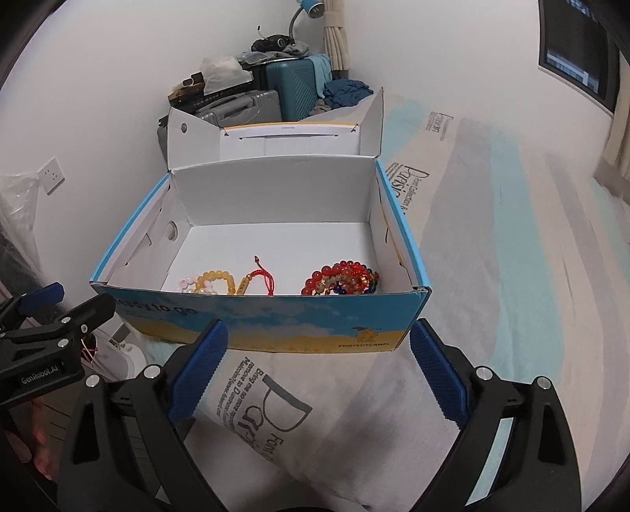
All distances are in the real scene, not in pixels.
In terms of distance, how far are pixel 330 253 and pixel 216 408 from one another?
0.856 feet

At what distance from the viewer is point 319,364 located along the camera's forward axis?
0.245 meters

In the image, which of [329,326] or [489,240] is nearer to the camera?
[329,326]

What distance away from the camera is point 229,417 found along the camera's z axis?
0.218 metres

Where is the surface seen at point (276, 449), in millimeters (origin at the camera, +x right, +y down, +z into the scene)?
(-49, 207, 196)

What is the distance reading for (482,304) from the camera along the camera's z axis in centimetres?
28.0

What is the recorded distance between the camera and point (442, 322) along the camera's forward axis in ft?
0.887

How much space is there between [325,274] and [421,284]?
15.5 centimetres

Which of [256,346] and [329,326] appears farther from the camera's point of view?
[256,346]

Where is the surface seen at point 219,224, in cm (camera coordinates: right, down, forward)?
(-18.3, -5.8, 40.3)

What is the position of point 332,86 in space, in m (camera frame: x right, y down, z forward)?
(0.048, -0.809, 0.945)

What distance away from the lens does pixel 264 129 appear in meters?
0.510

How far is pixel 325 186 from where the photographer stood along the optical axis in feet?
1.166

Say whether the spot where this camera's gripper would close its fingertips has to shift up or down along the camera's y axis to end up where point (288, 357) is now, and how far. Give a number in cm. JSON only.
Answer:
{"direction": "down", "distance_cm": 7.5}

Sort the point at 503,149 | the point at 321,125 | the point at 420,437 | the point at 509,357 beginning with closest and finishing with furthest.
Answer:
the point at 420,437 → the point at 509,357 → the point at 321,125 → the point at 503,149

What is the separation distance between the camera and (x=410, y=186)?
0.492 meters

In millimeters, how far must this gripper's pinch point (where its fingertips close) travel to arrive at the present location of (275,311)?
64

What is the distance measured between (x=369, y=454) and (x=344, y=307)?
0.163 meters

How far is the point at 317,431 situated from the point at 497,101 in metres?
1.304

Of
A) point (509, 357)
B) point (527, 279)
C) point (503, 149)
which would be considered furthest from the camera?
point (503, 149)

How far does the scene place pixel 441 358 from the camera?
0.077 meters

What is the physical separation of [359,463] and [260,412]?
0.386ft

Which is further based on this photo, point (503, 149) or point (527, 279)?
point (503, 149)

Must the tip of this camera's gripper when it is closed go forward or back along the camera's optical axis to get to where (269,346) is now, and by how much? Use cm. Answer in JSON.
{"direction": "forward", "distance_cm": 10.9}

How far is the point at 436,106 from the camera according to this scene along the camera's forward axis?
885 mm

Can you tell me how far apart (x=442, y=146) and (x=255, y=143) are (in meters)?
0.588

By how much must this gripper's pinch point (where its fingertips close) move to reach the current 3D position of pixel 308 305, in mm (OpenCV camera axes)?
(-11, -1, 45)
